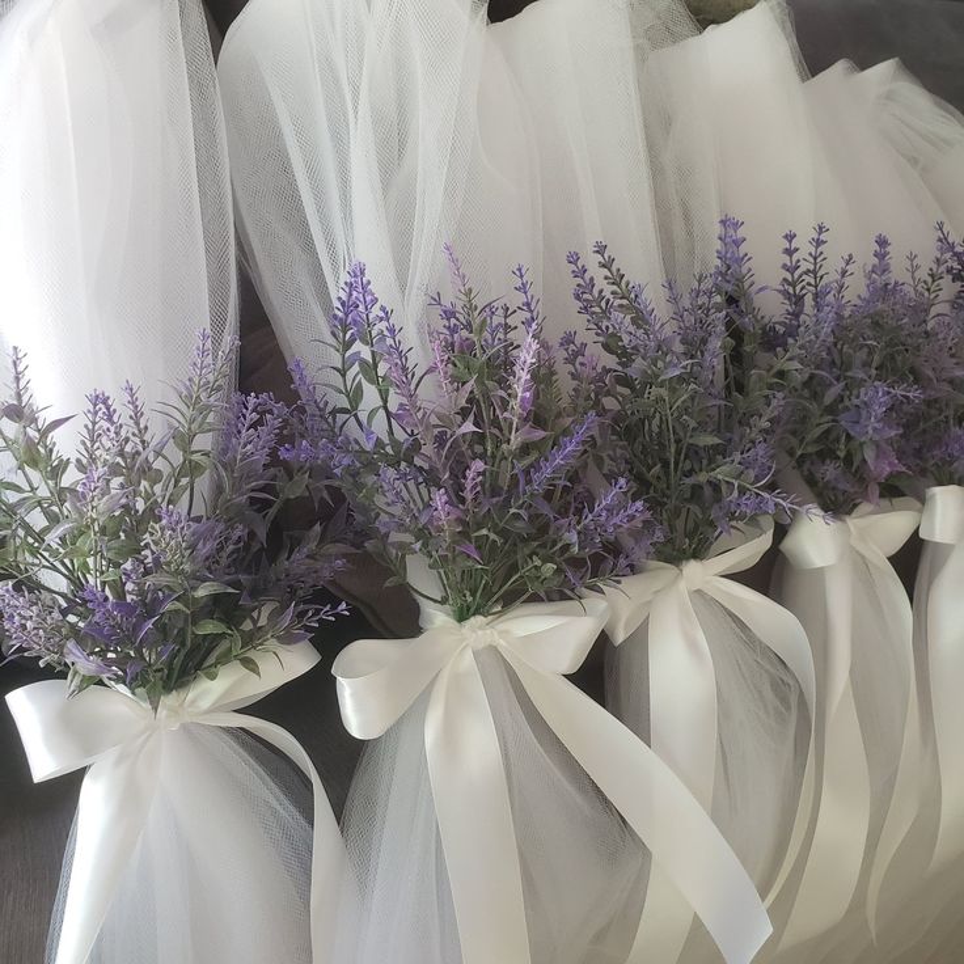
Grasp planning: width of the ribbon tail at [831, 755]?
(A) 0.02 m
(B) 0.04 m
(B)
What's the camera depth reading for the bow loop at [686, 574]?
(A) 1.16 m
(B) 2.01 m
(A)
